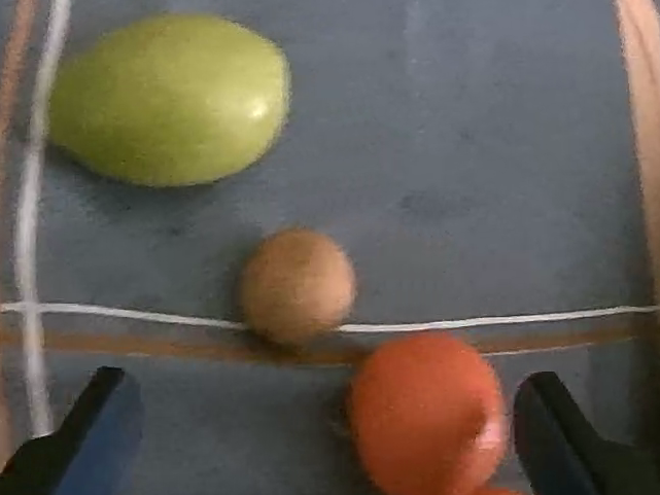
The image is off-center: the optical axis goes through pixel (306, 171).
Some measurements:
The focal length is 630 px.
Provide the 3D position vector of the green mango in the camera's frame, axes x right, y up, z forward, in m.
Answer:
(-0.030, 0.021, 0.122)
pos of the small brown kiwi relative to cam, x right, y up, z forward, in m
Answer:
(-0.005, -0.017, 0.132)
